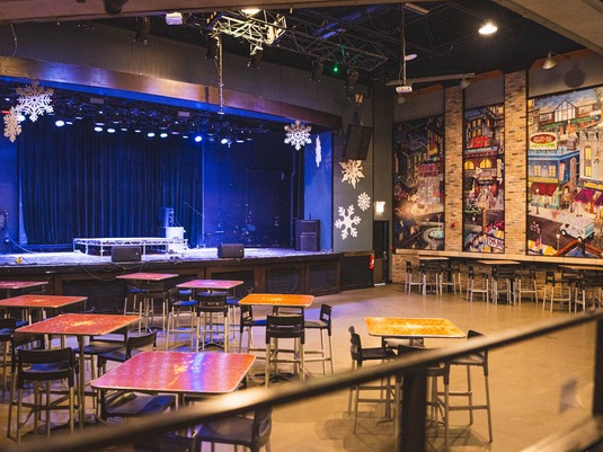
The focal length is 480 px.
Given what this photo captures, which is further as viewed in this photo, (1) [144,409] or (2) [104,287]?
(2) [104,287]

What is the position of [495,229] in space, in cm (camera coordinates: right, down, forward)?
(442, 7, 1112)

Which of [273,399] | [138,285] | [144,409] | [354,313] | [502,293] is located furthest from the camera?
[502,293]

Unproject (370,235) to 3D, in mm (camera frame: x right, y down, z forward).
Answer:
(1755, 230, 12379)

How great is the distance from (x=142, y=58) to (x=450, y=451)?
7983 millimetres

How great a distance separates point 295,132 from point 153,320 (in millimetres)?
5162

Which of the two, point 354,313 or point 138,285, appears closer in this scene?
point 138,285

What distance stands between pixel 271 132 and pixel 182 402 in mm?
11321

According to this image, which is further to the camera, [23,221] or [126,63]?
[23,221]

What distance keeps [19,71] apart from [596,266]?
1087cm

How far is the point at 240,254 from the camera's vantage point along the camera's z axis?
9.36 metres

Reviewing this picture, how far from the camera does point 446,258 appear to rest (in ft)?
38.4

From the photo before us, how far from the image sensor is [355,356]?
3.94 m

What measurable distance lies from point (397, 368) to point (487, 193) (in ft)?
35.6

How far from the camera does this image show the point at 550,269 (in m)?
10.4

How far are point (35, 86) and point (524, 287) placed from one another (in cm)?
1037

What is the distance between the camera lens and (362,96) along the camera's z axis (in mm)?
12160

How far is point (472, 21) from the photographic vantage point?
1014 cm

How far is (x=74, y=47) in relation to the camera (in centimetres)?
791

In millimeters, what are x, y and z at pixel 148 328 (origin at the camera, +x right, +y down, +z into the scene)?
(-2206, 1473, 6805)

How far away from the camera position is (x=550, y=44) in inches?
397

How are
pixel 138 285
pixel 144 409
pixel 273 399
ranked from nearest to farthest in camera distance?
pixel 273 399 → pixel 144 409 → pixel 138 285

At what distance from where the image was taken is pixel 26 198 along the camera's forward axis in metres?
11.1
